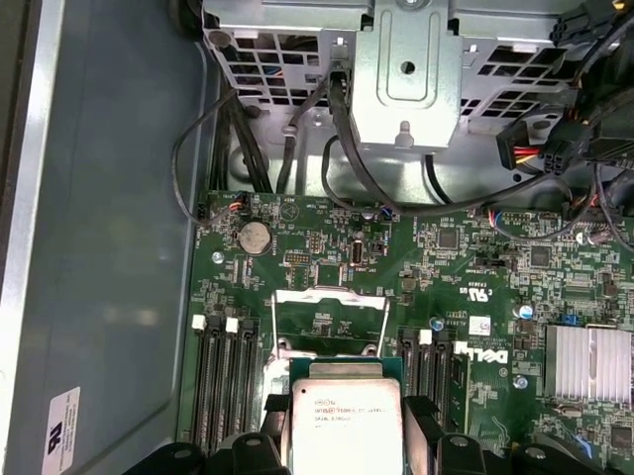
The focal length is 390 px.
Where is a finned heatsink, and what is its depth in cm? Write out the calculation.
Position in the image: (588, 360)
Edges: (587, 398), (590, 328)
Span in pixels = √((590 − 587)² + (398 − 328)²) = 70 px
Real span ≈ 4.1 cm
Distance from the camera = focal length × real span / span in pixels = 390 × 4.1 / 70 = 22.8 cm
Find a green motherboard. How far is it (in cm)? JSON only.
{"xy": [489, 292], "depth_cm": 24.6}
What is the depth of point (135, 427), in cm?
19.6
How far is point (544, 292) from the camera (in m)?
0.24
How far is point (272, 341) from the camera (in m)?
0.25
